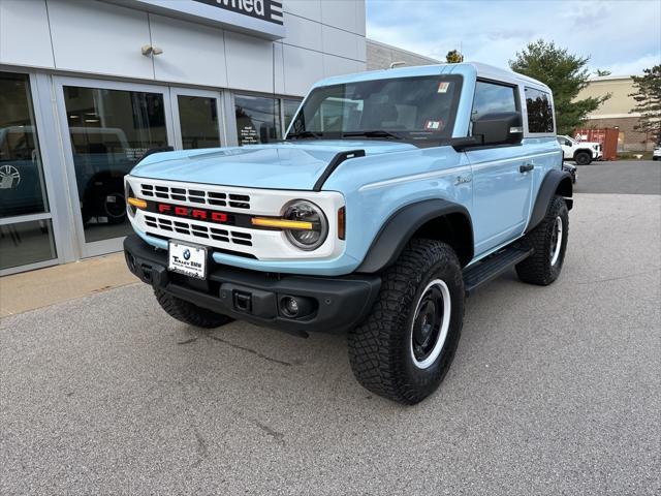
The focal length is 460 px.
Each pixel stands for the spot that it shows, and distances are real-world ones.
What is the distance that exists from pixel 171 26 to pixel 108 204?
258 centimetres

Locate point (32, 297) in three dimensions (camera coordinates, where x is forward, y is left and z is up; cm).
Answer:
(448, 288, -47)

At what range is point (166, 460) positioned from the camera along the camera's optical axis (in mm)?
2156

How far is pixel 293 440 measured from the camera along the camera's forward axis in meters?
2.29

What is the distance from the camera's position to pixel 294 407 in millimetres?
2570

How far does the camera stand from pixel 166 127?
21.6 ft

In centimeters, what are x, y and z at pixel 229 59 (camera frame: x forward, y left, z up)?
(718, 156, 292)

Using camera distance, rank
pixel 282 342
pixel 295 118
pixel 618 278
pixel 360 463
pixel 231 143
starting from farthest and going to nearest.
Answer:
1. pixel 231 143
2. pixel 618 278
3. pixel 295 118
4. pixel 282 342
5. pixel 360 463

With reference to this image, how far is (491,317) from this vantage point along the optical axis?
3.84 metres

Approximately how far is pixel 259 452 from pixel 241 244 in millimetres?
993

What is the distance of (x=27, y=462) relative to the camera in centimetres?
217

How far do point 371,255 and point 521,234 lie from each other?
2.43 m

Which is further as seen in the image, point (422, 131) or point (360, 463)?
point (422, 131)

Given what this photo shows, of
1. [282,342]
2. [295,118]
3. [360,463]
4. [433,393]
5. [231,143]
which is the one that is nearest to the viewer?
[360,463]

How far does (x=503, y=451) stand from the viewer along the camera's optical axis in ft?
7.16

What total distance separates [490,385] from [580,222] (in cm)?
659

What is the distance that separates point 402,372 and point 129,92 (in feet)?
18.2

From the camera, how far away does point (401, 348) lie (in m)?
2.28

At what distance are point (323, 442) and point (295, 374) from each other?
691 mm

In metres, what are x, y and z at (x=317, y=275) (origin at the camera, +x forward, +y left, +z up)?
(2.10, 0.06, -0.12)

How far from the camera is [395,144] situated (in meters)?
2.79

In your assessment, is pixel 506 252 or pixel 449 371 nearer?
pixel 449 371

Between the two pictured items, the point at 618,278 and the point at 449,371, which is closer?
the point at 449,371
